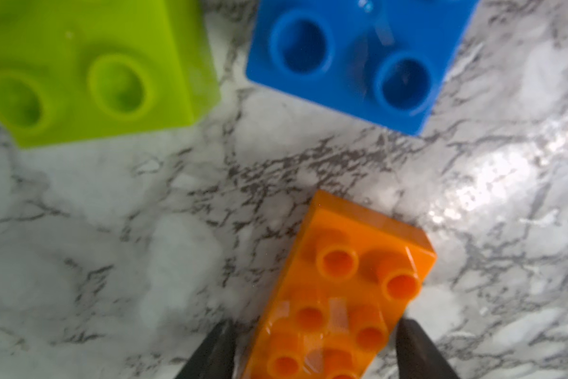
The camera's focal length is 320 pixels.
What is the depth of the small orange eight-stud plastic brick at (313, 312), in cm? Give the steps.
True size ≈ 2.9 cm
Edge pixels: (271, 294), (386, 345)
Size in pixels = √((386 − 271)² + (345 − 294)²) = 126 px
Depth = focal length × true size / size in pixels = 320 × 2.9 / 126 = 7.4 cm
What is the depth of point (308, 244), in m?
0.07
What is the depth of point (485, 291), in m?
0.09
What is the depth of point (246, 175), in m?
0.07
